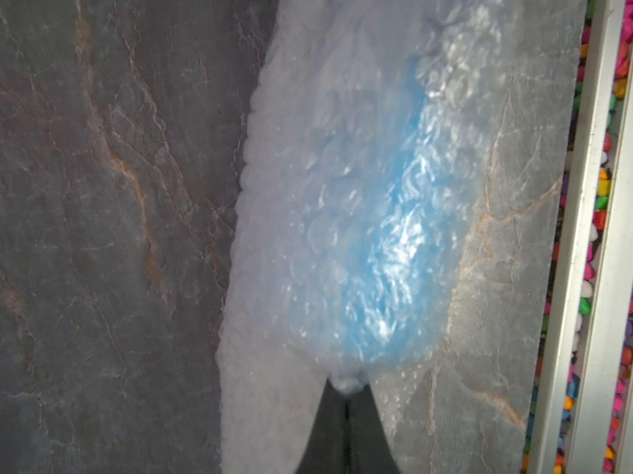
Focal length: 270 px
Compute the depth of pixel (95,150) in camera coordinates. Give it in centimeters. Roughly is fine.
around 18 centimeters
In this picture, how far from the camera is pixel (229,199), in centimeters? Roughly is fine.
around 17 centimeters
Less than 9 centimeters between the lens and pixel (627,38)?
no
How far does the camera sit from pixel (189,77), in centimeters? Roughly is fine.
around 17 centimeters
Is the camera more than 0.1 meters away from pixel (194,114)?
yes
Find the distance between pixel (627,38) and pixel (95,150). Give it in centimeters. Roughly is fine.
around 33 centimeters
